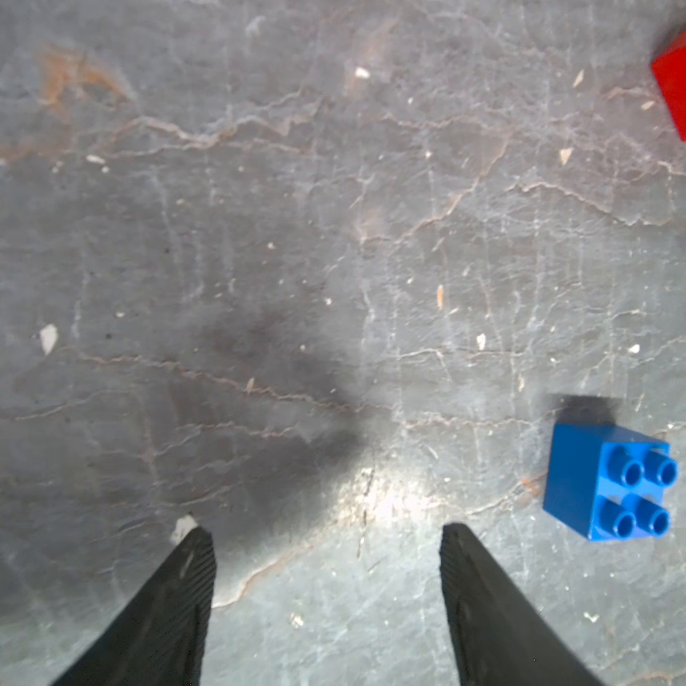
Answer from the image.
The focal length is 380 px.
the lego near (611,467) depth (centimetres): 12.6
the lego near (611,467) left-right relation to gripper: right
